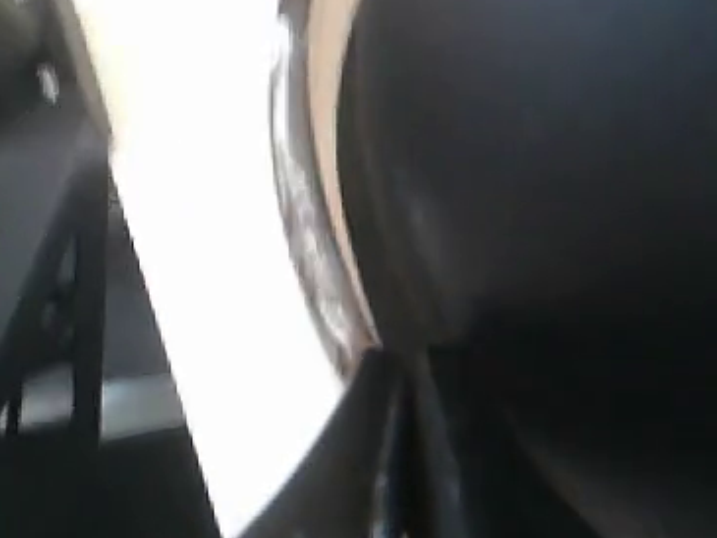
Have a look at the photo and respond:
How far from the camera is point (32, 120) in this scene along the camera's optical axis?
1.726 ft

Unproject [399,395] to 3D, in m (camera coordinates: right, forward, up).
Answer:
(0.004, 0.105, -0.013)

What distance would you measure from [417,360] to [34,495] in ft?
1.71

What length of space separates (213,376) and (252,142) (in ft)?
0.40

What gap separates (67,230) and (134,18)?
13.0cm

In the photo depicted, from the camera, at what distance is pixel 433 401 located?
10.3cm

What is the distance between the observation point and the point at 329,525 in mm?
81

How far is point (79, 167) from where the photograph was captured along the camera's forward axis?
52.2cm

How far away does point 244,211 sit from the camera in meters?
0.50

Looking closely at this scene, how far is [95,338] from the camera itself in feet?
2.01

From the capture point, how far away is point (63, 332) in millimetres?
603

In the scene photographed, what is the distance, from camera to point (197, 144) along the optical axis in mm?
520

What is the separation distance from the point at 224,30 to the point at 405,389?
465 millimetres

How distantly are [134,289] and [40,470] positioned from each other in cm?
11.4

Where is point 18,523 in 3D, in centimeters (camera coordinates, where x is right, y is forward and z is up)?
(-18.5, 56.8, -13.7)

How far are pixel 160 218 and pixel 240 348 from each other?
0.285ft

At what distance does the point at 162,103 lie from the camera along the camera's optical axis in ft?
1.76

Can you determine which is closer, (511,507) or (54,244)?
(511,507)

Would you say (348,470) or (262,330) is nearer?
(348,470)

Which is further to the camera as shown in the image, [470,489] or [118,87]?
[118,87]

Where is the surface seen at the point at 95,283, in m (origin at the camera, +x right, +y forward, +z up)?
(-0.154, 0.585, -0.008)
